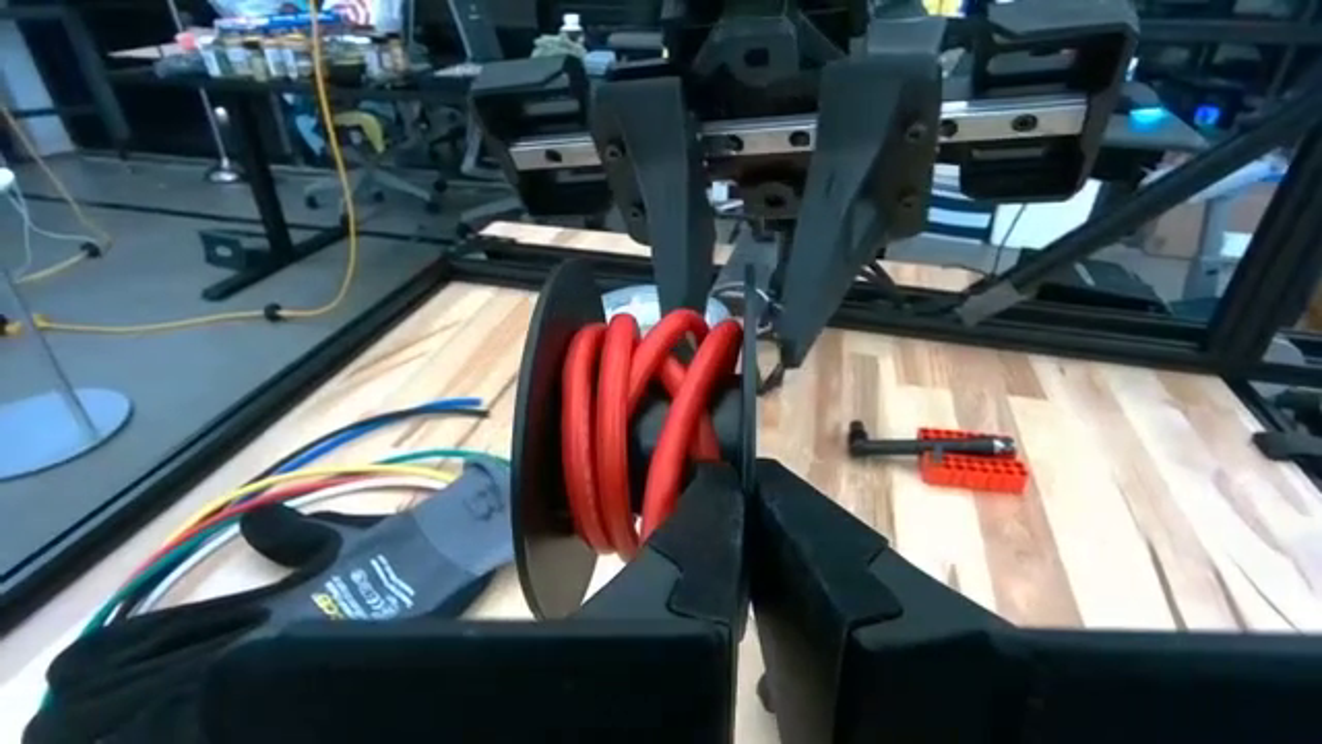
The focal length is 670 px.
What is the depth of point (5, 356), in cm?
216.6
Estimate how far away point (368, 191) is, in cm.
339.7
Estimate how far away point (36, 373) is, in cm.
208.4
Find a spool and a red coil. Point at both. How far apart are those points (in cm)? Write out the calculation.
Spool: at (552, 556), depth ~ 12.2 cm
Red coil: at (612, 364), depth ~ 12.3 cm
Offset in the image plane ~ 3.7 cm
Depth offset = 12.3 - 12.2 = 0.1 cm
Distance = sqrt(offset in the image plane**2 + depth offset**2) = sqrt(3.7**2 + 0.1**2) = 3.7 cm
